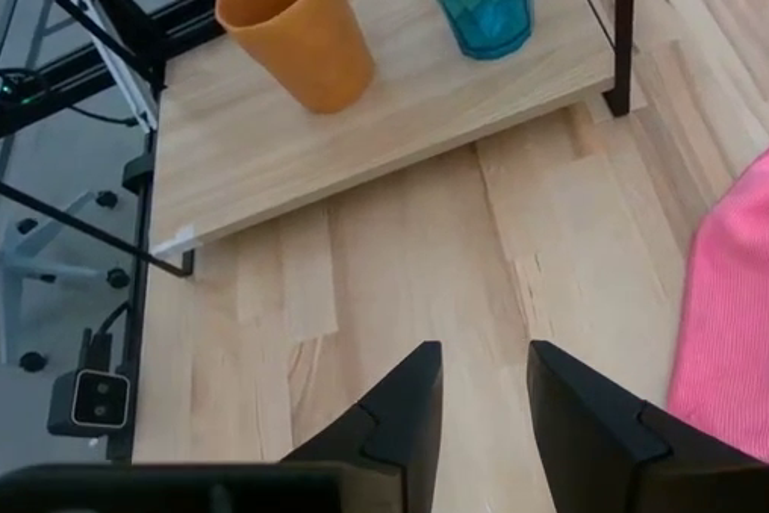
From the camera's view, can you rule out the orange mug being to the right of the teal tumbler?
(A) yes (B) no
A
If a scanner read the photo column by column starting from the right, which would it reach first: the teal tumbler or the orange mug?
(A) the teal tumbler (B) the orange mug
A
